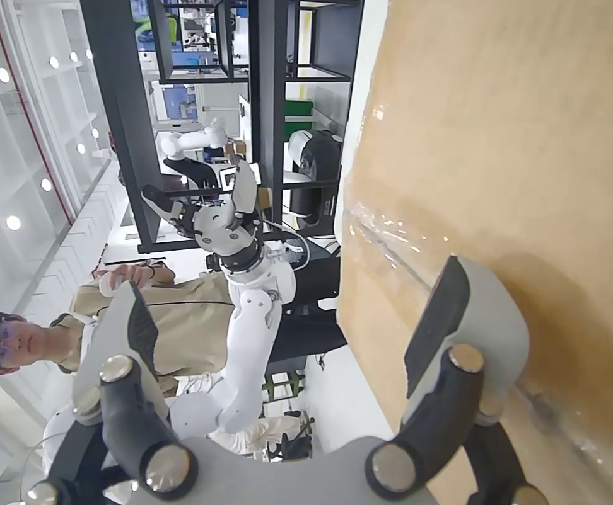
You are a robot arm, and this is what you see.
I'm trying to figure out how much farther back the surface at x=490, y=128 is than the surface at x=415, y=452. Any idea? Tell me briefly. Around 1.8 inches, I think.
Estimate the distance from the camera to the surface at x=592, y=7. Tell me briefly. Estimated at 2.8 inches.
How far is the surface at x=592, y=7 from the surface at x=201, y=174? Tell me briefly. Estimated: 67.0 inches.
Depth-wise, the surface at x=201, y=174 or the surface at x=139, y=443: which comes first? Answer in a sentence. The surface at x=139, y=443 is closest.
please estimate depth for the surface at x=492, y=124
Tell me briefly. Estimated at 4.2 inches.
what is distance of the surface at x=431, y=24 to the camera
Tell me briefly. About 5.0 inches.
